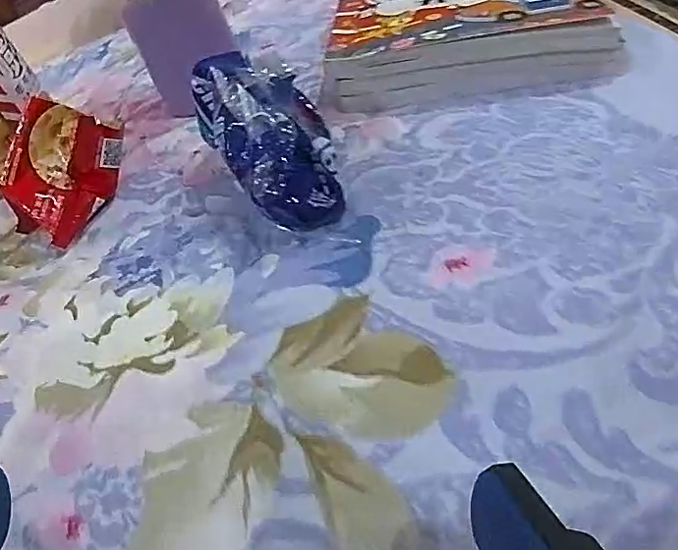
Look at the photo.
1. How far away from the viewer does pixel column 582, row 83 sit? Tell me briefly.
Around 11.0 inches.
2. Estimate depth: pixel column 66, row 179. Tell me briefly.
Roughly 11.9 inches.
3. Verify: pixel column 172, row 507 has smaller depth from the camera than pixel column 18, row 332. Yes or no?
Yes.
